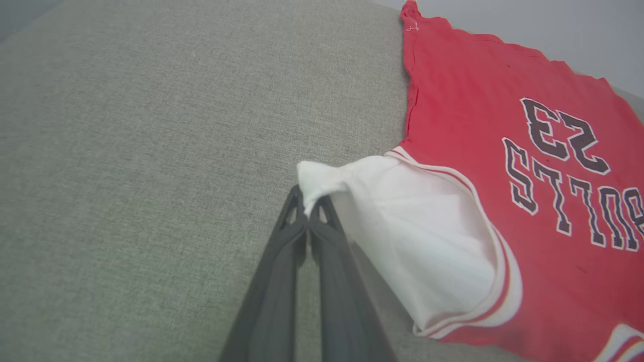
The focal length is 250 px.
closer one (the surface at (472, 346), the surface at (398, 81)) = The surface at (472, 346).
the surface at (161, 232) / the surface at (570, 145) distance = 14.5in.
depth of the surface at (591, 265) = 6.9in.
closest to lens, the surface at (161, 232) or the surface at (79, 67) = The surface at (161, 232).
estimated depth of the surface at (581, 157) = 9.2in.
the surface at (570, 145) depth (from camera) = 9.4in.
